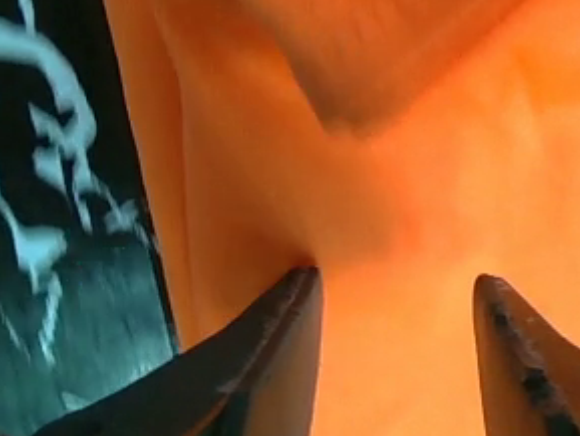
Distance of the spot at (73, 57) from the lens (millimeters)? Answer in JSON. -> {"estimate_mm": 130}
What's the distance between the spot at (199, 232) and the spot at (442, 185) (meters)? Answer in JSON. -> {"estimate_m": 0.049}
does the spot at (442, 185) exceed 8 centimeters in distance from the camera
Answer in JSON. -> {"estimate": true}
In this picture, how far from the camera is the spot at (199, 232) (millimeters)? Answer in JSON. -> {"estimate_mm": 145}
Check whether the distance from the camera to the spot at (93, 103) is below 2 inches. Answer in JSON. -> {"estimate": false}
